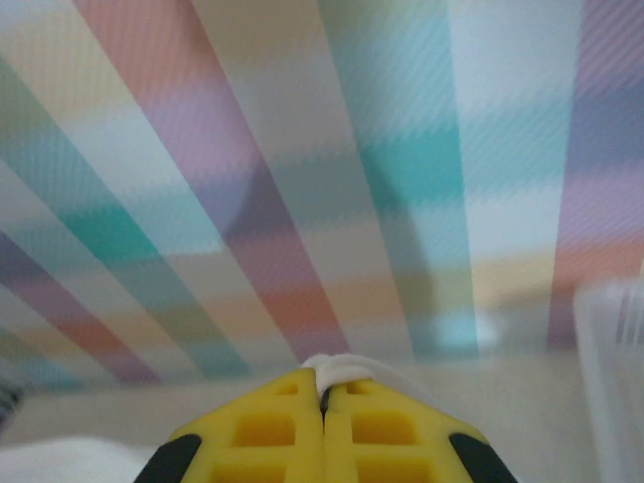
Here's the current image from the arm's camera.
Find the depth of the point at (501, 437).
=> 45.1 centimetres
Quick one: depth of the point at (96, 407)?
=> 67.1 centimetres
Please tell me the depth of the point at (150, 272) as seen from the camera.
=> 49.5 centimetres
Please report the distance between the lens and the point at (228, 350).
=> 60.1 centimetres
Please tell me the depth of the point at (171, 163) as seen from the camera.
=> 38.2 centimetres
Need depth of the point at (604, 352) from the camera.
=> 41.3 centimetres
